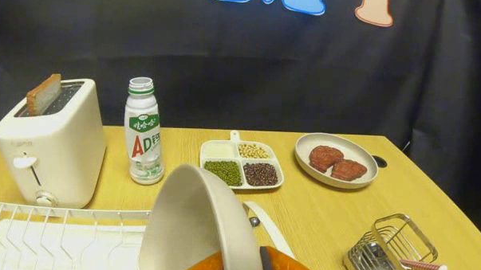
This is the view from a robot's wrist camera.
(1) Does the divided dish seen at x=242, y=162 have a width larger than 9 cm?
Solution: yes
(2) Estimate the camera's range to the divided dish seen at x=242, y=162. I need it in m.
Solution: 0.490 m from the camera.
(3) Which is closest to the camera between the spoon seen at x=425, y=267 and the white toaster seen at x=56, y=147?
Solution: The spoon sits closer.
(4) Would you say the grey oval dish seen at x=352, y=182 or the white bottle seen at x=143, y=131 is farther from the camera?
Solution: The grey oval dish.
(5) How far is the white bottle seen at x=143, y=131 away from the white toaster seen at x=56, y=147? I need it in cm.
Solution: 12.8 cm
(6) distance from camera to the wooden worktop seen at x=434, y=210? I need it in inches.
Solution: Its depth is about 16.9 in.
